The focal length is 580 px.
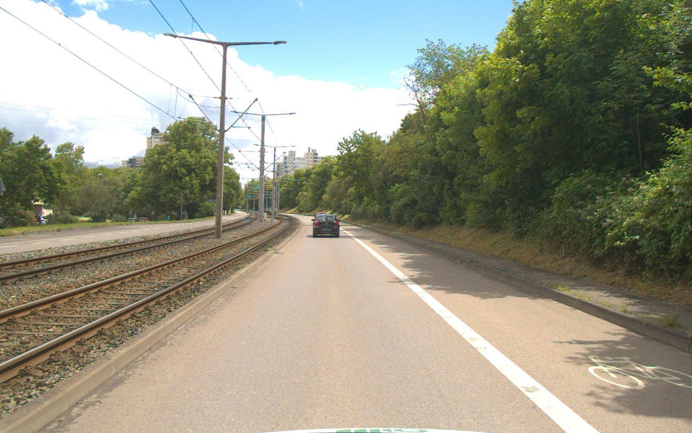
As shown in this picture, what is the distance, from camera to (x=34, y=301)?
394 inches

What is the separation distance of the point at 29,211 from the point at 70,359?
45.5 m

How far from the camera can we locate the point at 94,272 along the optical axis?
47.1 feet

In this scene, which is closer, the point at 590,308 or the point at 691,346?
the point at 691,346

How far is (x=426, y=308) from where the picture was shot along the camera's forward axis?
31.8 ft

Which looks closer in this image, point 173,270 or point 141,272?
point 141,272

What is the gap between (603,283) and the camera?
483 inches

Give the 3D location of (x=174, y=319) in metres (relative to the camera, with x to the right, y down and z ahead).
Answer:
(-2.31, 1.33, 7.62)

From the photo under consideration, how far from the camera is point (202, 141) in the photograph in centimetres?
7826

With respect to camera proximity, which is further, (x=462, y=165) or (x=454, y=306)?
(x=462, y=165)

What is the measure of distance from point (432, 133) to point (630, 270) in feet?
76.6

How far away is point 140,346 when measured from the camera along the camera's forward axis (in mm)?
6003

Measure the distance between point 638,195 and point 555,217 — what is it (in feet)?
19.4

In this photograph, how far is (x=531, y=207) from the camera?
65.5ft

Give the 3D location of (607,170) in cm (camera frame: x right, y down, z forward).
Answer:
(702, -111, 1595)

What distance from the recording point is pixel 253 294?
35.9 feet

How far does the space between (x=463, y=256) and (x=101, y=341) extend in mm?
14432

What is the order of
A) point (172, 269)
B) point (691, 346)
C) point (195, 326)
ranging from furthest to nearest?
point (172, 269), point (195, 326), point (691, 346)

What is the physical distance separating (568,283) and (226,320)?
7331 mm

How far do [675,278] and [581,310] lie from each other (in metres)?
2.57

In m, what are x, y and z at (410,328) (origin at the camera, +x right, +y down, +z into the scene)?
(0.80, 1.50, 7.92)

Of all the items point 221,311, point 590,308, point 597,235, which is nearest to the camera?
point 221,311

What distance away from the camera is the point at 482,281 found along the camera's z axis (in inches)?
542
